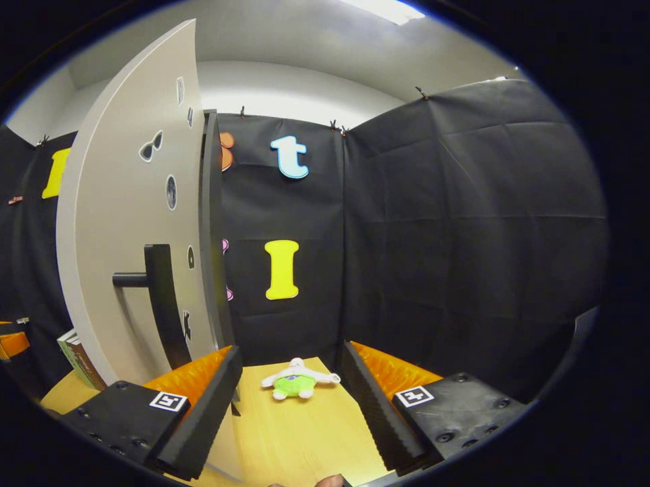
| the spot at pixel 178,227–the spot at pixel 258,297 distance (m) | 0.711 |
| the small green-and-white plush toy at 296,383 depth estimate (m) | 0.504 |
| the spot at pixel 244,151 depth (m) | 0.795 |
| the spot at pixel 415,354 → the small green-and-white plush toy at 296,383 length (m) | 0.467 |
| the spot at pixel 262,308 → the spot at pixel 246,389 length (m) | 0.407 |
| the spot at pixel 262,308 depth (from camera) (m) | 0.856 |
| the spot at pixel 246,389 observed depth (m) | 0.521 |
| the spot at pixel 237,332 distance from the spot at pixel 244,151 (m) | 0.886 |
